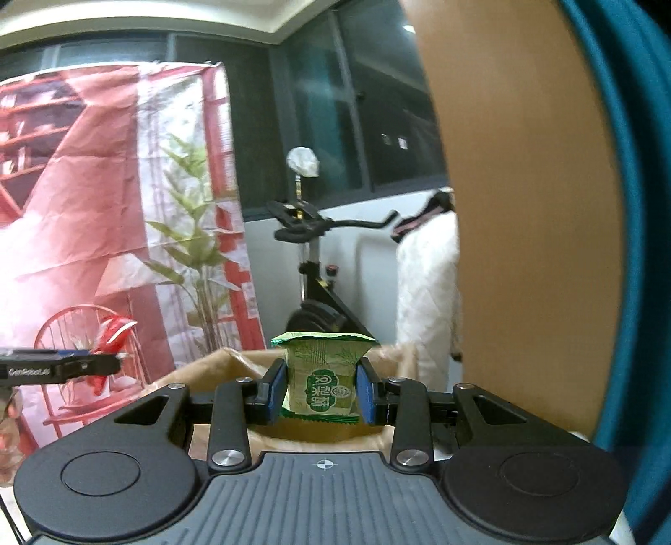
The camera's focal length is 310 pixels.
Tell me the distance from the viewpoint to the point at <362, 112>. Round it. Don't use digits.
one hundred fifty-six centimetres
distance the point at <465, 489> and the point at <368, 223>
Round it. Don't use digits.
one hundred forty-five centimetres
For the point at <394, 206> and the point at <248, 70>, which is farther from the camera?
the point at <248, 70>
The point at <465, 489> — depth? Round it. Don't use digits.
four centimetres
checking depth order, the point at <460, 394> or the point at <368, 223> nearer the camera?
the point at <460, 394>
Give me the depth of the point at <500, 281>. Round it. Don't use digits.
fifty-two centimetres
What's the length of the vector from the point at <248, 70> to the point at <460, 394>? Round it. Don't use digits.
two hundred thirty-five centimetres
